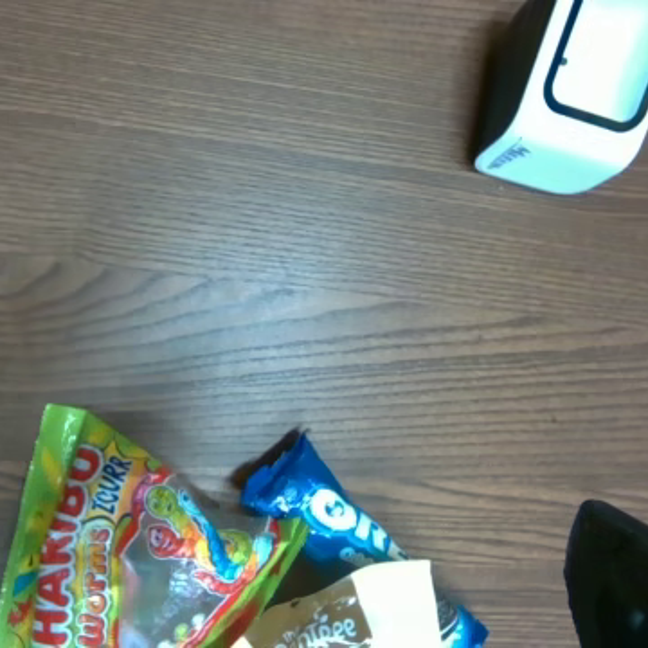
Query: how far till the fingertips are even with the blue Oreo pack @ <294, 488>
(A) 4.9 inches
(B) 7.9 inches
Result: (B)
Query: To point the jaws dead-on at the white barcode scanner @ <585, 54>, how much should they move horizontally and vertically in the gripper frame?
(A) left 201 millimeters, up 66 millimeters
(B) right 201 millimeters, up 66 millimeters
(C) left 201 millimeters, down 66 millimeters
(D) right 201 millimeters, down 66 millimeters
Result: (B)
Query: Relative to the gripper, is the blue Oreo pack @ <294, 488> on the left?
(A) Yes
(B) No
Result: (B)
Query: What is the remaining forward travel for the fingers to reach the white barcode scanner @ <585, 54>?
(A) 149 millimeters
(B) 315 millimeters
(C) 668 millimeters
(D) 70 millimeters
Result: (B)
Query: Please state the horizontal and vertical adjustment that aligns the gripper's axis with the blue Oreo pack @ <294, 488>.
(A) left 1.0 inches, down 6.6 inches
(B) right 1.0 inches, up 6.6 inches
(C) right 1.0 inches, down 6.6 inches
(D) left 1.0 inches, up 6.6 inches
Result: (C)
